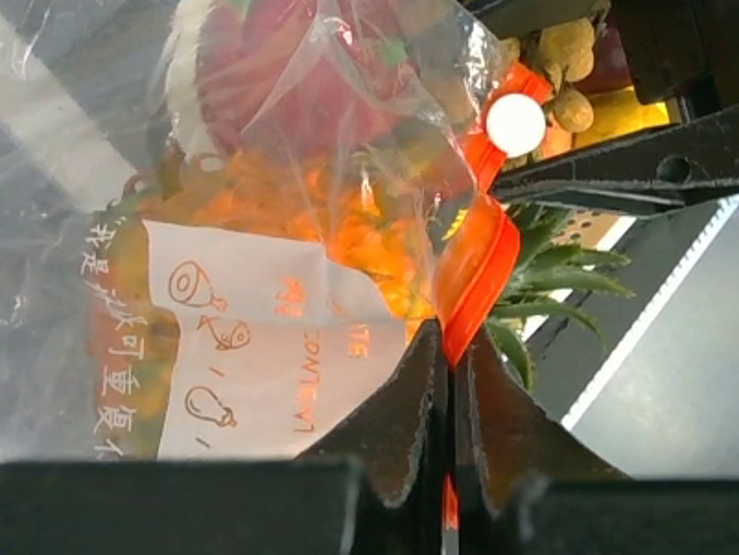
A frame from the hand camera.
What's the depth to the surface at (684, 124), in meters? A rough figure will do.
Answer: ~0.18 m
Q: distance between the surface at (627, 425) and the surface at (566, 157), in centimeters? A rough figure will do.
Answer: ~41 cm
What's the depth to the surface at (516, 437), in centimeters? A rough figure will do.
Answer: ~9 cm
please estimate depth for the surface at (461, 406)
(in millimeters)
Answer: ~100 mm
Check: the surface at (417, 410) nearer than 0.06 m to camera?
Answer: No
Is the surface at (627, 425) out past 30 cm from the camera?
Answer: Yes
